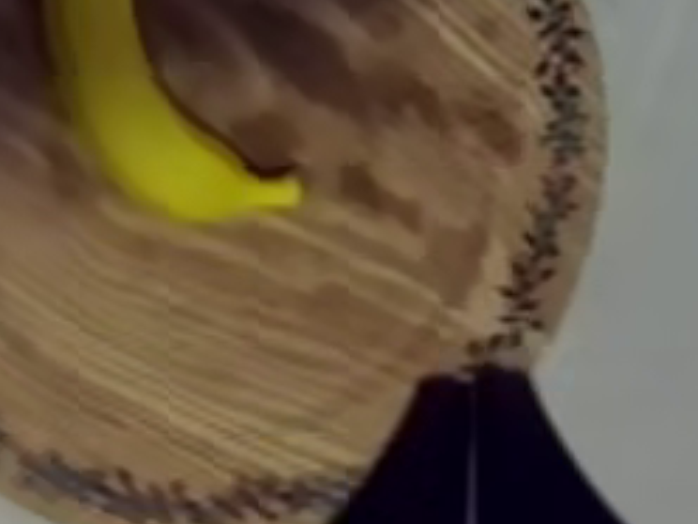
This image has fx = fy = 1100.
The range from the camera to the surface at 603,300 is 18.8 in.
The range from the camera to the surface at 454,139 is 16.8 in.
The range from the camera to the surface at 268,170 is 15.9 in.
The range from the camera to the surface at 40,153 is 14.8 in.
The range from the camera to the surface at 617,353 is 19.3 in.
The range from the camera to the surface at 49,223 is 15.1 in.
